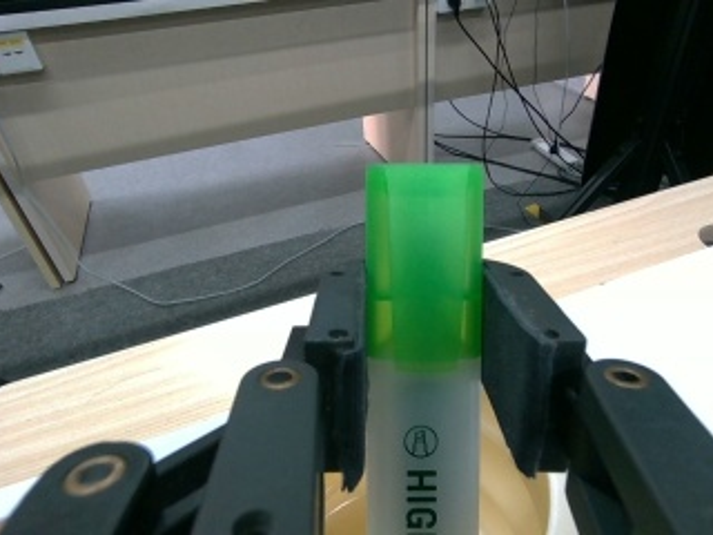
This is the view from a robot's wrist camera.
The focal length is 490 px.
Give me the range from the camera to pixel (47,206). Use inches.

It's roughly 57.8 inches from the lens.

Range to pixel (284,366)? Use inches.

Its depth is about 2.9 inches.

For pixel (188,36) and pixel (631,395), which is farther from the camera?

Pixel (188,36) sits farther back.

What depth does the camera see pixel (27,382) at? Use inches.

Roughly 12.7 inches from the viewpoint.

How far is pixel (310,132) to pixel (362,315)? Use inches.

I get 90.7 inches.

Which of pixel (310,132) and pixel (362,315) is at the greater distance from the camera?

Looks like pixel (310,132).

